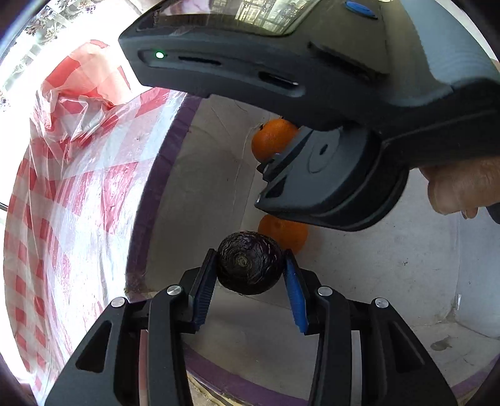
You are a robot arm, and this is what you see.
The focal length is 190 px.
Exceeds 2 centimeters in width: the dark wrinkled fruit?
yes
